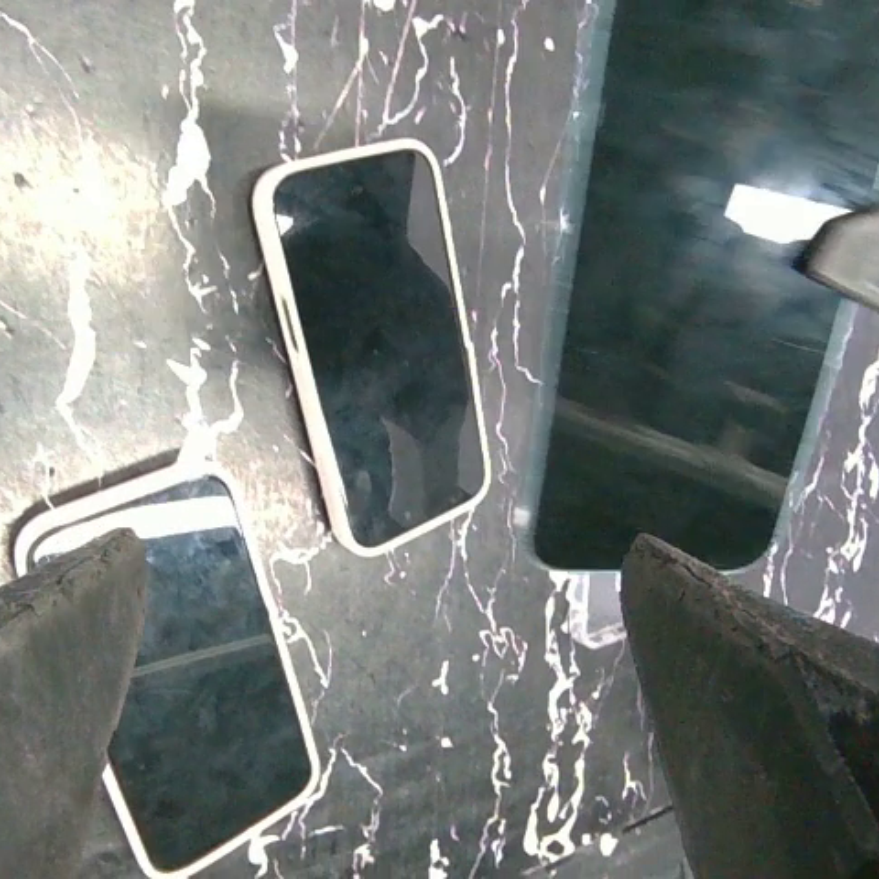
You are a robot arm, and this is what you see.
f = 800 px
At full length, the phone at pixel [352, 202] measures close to 0.151m.
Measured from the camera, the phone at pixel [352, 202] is 0.283m away.
